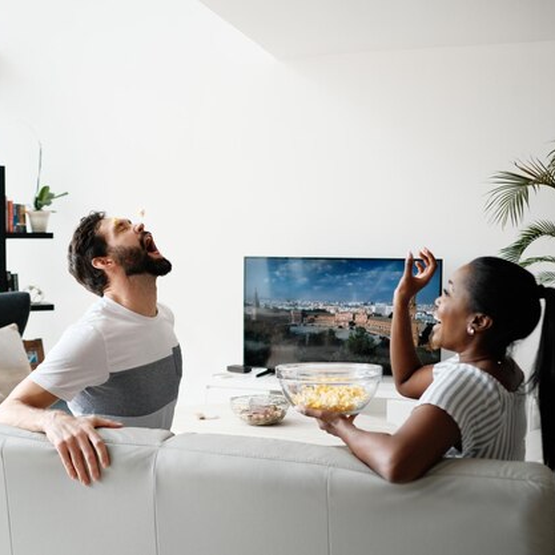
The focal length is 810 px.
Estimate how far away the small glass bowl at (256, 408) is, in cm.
359.8
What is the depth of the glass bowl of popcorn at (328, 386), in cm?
230.1
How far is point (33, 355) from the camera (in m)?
5.586
